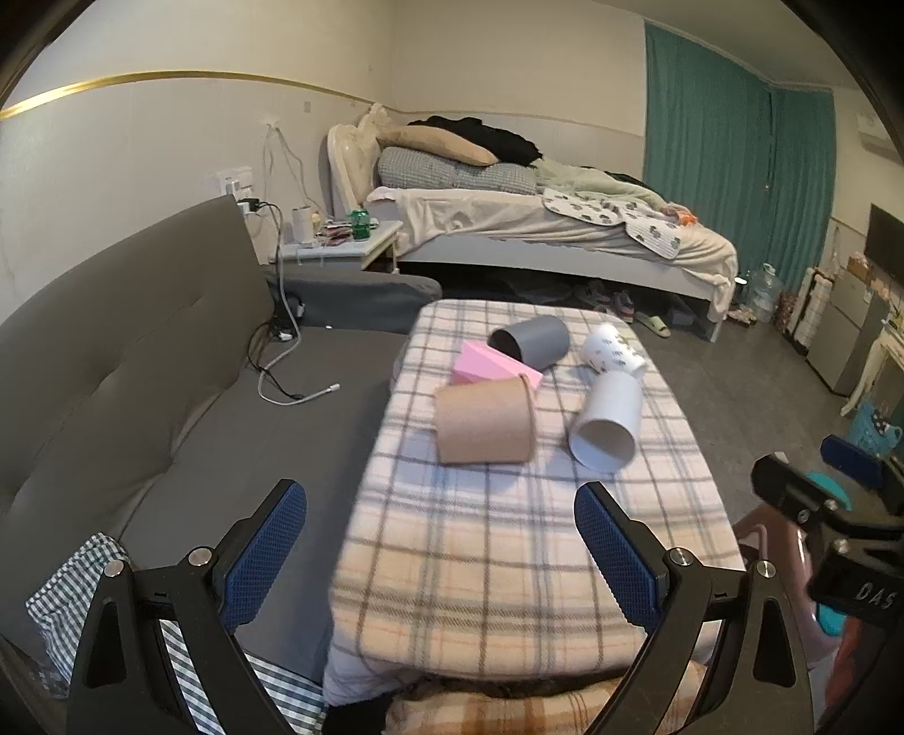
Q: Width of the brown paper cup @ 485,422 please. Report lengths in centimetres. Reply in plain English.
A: The true width of the brown paper cup @ 485,422 is 8.6 cm.
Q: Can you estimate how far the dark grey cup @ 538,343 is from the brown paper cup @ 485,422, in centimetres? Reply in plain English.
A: Taking depth into account, the brown paper cup @ 485,422 and the dark grey cup @ 538,343 are 17.3 cm apart.
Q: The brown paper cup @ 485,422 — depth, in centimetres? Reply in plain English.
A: The brown paper cup @ 485,422 appears at a camera distance of 30.2 cm.
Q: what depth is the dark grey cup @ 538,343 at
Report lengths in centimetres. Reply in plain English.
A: Looking through the camera, the dark grey cup @ 538,343 is about 42.5 cm away.
